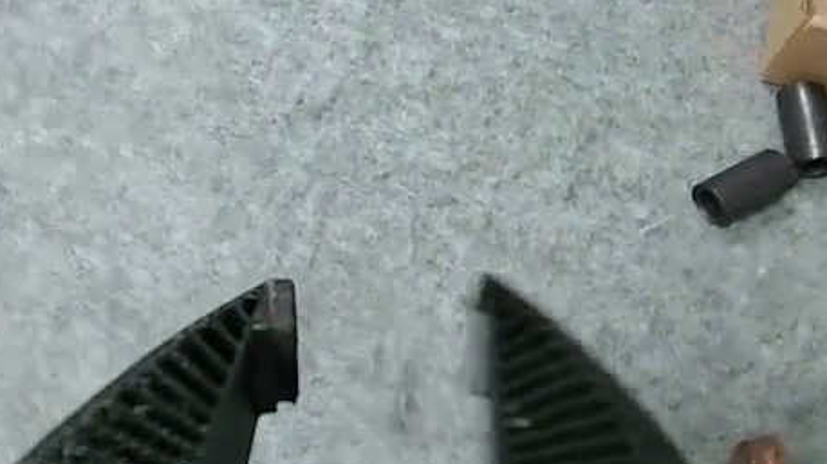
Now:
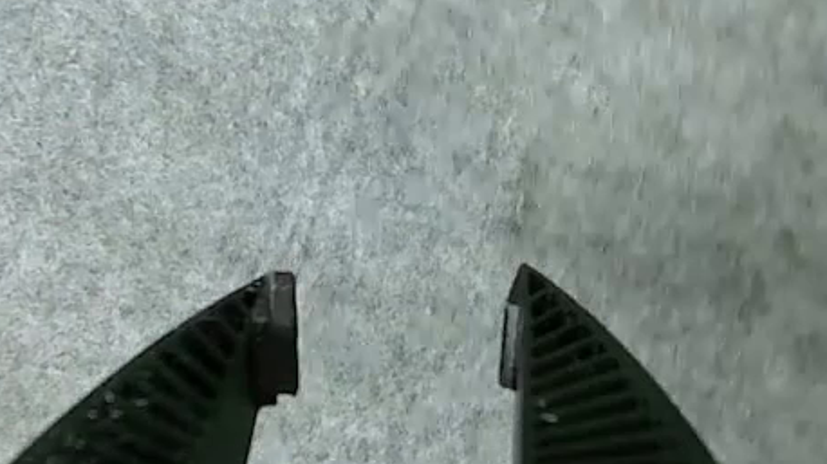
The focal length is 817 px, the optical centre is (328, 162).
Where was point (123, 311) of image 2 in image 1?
out of view
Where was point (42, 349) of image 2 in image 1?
out of view
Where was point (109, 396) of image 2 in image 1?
on the gripper
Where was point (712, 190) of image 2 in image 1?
hidden
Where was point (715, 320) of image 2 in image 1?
out of view
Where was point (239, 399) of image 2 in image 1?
on the gripper
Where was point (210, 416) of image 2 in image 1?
on the gripper
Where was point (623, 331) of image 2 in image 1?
out of view
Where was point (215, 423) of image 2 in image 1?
on the gripper
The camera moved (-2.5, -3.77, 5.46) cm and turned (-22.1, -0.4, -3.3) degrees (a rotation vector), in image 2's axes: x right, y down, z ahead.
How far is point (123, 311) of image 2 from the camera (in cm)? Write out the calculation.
Match in image 1: out of view, so can't triangulate
Depth by eye ≈ 23.4 cm
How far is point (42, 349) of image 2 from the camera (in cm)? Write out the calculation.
Match in image 1: out of view, so can't triangulate
Depth by eye ≈ 23.3 cm
